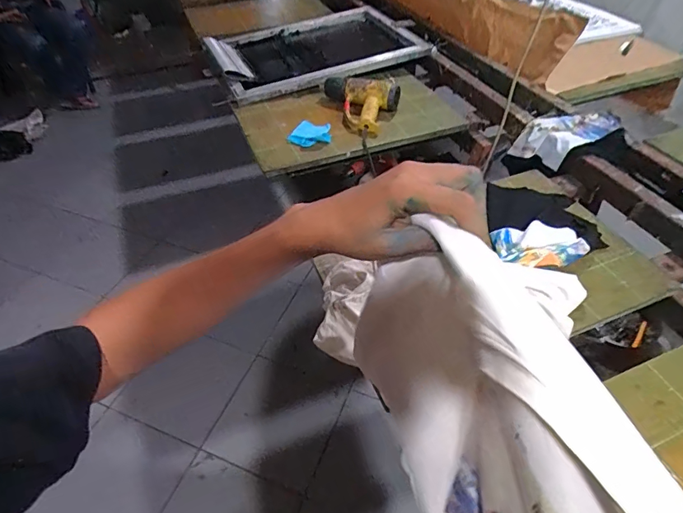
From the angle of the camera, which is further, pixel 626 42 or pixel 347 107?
pixel 626 42

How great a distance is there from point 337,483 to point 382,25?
152.9 cm

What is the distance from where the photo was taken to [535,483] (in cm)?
27.7

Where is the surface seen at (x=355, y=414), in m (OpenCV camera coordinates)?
(0.048, 0.551, 1.502)

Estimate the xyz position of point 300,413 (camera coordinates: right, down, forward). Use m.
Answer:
(-0.146, 0.553, 1.524)

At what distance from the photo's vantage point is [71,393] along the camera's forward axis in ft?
1.069

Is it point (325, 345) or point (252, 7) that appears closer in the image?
point (325, 345)

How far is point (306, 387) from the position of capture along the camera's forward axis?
1569 mm

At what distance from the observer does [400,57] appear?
132.7 centimetres

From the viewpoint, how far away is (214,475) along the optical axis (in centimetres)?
138.5

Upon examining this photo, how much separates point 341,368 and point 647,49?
1509 millimetres

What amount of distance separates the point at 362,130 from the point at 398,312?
807mm

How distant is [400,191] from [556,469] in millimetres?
202

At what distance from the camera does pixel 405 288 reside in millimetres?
382

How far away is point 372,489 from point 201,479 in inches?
21.36

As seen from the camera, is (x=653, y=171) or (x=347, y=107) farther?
(x=347, y=107)

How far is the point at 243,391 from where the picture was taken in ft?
5.236

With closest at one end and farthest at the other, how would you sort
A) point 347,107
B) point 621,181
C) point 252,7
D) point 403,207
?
1. point 403,207
2. point 621,181
3. point 347,107
4. point 252,7

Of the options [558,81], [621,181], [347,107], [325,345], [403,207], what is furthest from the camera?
[558,81]

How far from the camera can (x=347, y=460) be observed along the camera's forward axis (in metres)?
1.422

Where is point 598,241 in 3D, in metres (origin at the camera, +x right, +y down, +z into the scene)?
(0.487, -0.029, 0.818)

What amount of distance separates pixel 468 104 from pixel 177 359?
141.8 centimetres

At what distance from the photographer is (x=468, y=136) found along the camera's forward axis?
1177mm
